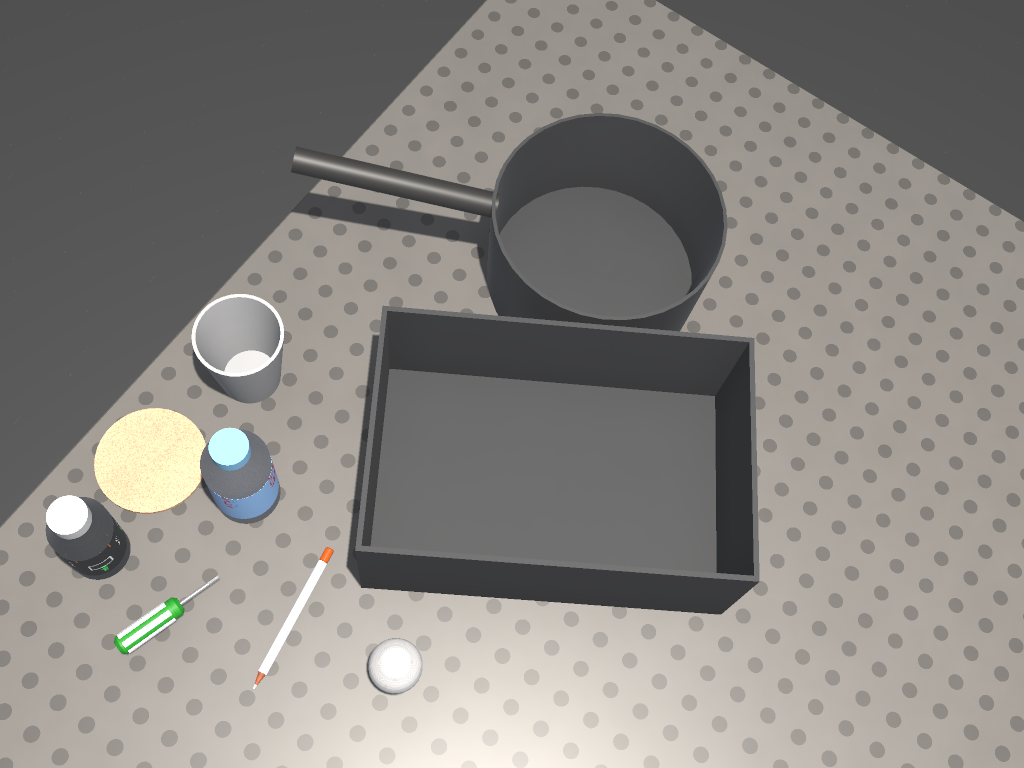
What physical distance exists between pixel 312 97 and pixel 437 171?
1.100 meters

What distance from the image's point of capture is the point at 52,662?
94.6 centimetres

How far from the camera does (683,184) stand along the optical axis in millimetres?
1078

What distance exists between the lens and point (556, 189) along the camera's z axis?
3.743ft

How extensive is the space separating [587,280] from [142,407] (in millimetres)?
411

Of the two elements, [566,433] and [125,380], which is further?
[125,380]

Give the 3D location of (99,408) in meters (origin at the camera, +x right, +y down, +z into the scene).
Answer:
(-0.655, 0.039, 1.905)

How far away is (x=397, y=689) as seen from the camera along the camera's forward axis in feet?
3.049

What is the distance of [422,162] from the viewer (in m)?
1.148

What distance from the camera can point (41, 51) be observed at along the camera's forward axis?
2152 millimetres

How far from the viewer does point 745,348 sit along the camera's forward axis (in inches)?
38.51

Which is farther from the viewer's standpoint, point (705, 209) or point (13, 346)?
point (13, 346)

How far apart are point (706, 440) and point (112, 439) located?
0.511 metres

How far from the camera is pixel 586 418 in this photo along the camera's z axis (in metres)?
1.057

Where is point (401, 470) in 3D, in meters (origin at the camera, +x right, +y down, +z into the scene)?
(-0.094, 0.074, 1.025)

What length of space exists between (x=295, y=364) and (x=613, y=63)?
45.0 cm

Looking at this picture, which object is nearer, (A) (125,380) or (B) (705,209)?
(B) (705,209)
